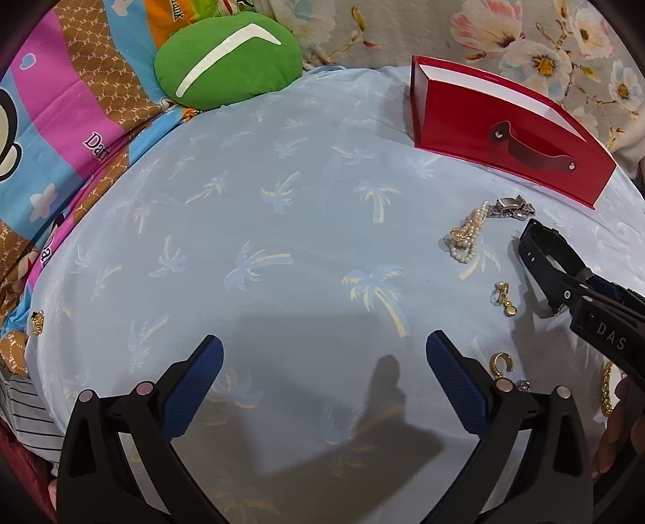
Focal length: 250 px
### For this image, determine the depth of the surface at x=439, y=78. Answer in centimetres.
34.1

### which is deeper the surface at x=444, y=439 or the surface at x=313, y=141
surface at x=313, y=141

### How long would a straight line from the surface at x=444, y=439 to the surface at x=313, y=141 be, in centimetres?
31.9

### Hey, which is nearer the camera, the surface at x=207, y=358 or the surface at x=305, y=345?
surface at x=207, y=358

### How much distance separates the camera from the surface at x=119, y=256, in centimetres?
19.6

